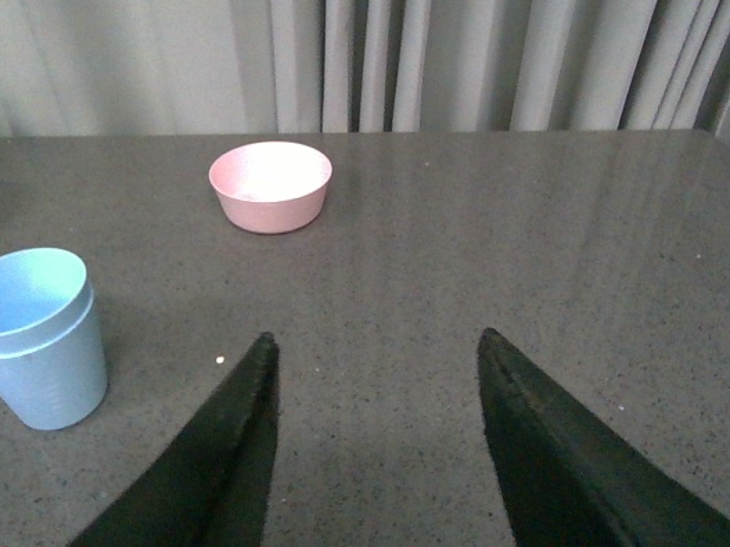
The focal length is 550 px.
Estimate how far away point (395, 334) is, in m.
0.411
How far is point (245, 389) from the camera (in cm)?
8.1
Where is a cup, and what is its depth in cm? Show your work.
Location: (49, 384)
Edge pixels: (2, 256), (59, 428)
Span in the image = √((59 − 2)² + (428 − 256)²) = 181 px
Real span ≈ 11.2 cm
Distance from the camera = focal length × real span / span in the image = 550 × 11.2 / 181 = 34.0 cm
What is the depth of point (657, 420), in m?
0.347
